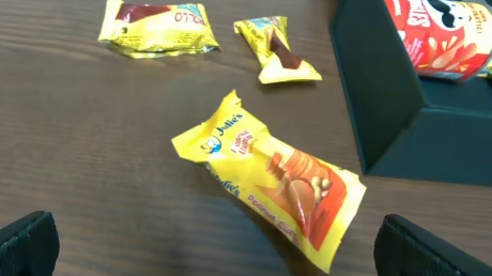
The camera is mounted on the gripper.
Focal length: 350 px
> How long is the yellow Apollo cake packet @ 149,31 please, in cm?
9.8
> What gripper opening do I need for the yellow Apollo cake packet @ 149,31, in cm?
4.6
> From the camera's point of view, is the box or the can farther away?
can
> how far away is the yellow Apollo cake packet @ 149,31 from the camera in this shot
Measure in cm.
29.9
